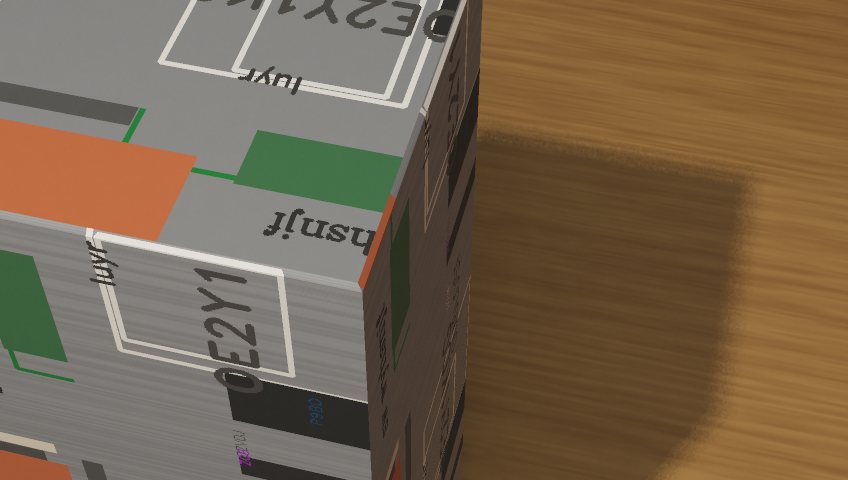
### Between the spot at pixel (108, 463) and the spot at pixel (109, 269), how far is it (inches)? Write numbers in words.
two inches

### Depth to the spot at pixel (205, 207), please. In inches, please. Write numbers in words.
seven inches

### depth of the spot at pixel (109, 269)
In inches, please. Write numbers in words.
seven inches

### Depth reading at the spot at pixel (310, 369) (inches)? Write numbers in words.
eight inches

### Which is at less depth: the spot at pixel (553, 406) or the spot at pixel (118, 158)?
the spot at pixel (118, 158)

